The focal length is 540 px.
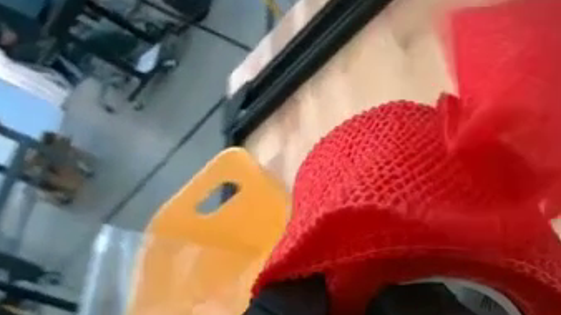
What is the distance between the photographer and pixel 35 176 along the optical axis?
427.1 cm

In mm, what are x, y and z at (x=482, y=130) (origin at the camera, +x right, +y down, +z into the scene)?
(37, -5, 98)

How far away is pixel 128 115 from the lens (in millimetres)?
4645

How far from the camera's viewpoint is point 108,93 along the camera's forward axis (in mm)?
4766

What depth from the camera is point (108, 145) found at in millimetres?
4709

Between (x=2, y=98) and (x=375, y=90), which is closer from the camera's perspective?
(x=375, y=90)

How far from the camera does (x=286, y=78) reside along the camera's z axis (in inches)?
26.63

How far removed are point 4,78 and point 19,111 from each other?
281 mm

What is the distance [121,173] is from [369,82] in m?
3.751

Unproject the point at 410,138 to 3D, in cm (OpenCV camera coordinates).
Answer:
(2.5, -0.4, 10.2)

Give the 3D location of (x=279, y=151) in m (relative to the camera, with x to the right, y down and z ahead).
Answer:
(-0.001, -0.007, 0.645)

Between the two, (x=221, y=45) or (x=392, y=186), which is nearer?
(x=392, y=186)

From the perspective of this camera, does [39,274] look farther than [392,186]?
Yes

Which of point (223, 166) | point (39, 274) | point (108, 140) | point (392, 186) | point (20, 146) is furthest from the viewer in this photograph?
point (108, 140)

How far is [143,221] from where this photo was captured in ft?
10.737

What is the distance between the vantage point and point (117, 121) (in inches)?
188.86

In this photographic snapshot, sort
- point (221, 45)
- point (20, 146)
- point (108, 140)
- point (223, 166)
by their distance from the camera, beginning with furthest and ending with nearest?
point (108, 140) → point (20, 146) → point (221, 45) → point (223, 166)

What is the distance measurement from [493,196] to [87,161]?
499.4cm

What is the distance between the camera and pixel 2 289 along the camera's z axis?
2719mm

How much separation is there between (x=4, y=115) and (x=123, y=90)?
3.114 feet

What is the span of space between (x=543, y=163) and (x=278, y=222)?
42.9cm

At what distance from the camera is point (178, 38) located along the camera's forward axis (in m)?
4.420

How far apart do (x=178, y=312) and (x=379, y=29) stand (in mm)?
360
